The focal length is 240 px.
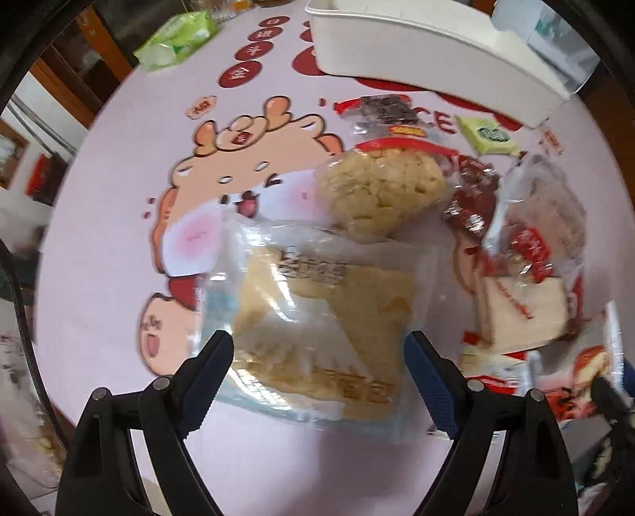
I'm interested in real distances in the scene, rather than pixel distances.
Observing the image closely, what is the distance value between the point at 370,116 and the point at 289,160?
75 millimetres

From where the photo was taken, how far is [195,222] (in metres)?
0.177

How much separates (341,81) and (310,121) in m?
0.073

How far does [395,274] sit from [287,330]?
69 mm

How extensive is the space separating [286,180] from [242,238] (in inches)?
2.34

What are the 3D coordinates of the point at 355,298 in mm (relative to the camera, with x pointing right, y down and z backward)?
(22, 16, -131)

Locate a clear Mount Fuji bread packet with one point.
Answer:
(317, 333)

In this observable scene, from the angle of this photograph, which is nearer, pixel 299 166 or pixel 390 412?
pixel 390 412

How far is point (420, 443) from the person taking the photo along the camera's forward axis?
13.5cm

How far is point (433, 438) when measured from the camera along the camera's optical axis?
13.5 centimetres

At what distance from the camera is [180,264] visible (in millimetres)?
171

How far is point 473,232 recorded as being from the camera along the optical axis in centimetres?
15.3

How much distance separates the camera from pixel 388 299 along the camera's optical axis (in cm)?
13.2

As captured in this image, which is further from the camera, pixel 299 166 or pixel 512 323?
pixel 299 166

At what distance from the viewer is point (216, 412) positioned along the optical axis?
14.8 cm

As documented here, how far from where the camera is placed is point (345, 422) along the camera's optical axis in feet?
0.404

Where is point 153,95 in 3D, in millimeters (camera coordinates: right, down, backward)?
(-237, -254, -228)

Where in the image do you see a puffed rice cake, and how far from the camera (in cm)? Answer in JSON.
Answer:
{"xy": [380, 195], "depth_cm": 14.3}

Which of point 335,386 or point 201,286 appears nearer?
point 335,386
